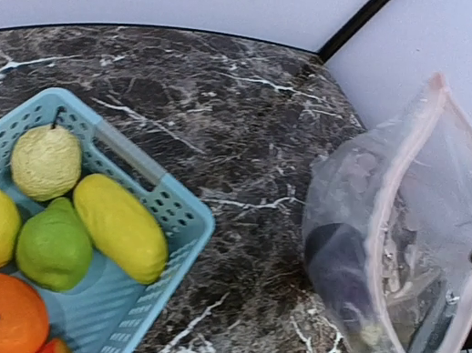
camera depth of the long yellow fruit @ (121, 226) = 27.3 cm
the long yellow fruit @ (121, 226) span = 11.5 cm
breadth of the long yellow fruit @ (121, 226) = 5.8 cm
